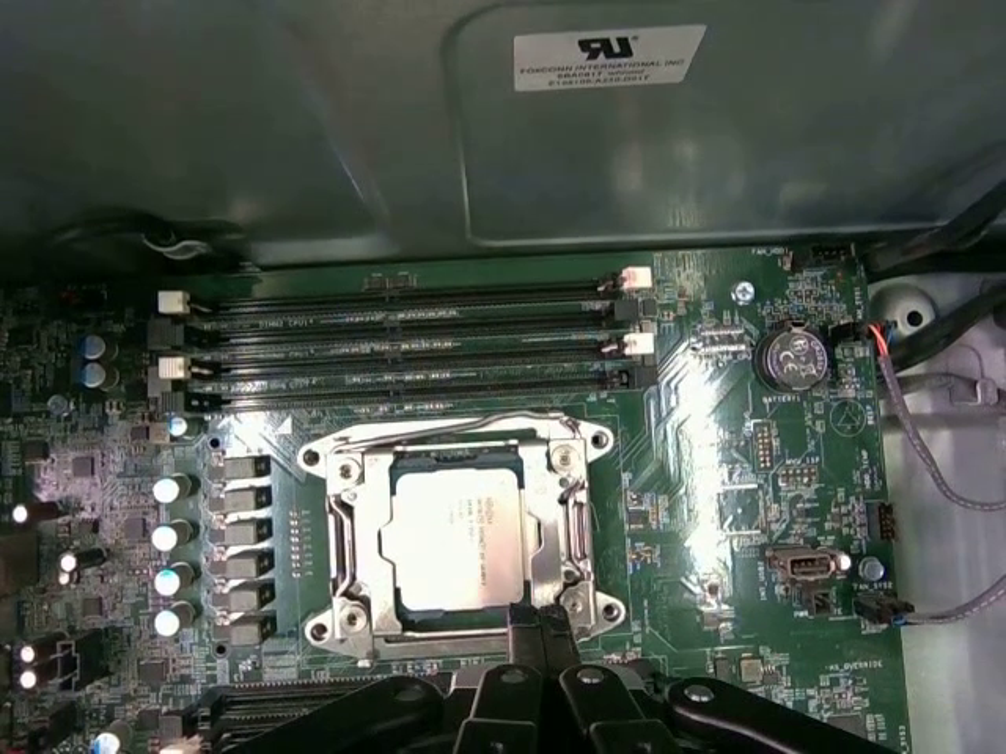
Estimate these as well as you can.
Looking at this photo, what's the depth of the cpu cover?
A: 20 cm
B: 41 cm
Answer: A: 20 cm
The coin battery — depth?
A: 5 cm
B: 11 cm
C: 39 cm
D: 20 cm
Answer: D: 20 cm
